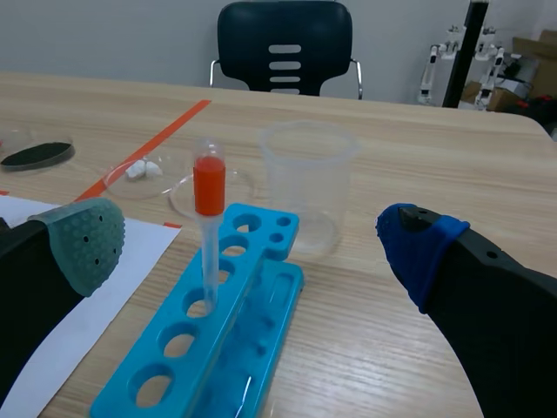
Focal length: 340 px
Going straight from the dropper located at (210,229) to the blue rack located at (244,347) covers 113 mm.
In camera coordinates, the dropper located at (210,229) has a depth of 137 mm.
Looking through the camera, the blue rack located at (244,347) is about 217 mm away.
Of the two, the spot at pixel (274,360) and the spot at pixel (514,36), the farther is the spot at pixel (514,36).
In this image, the depth of the spot at pixel (41,369) is roughly 218 mm.
Depth comparison of the spot at pixel (16,110) and the spot at pixel (376,34): the farther is the spot at pixel (376,34).
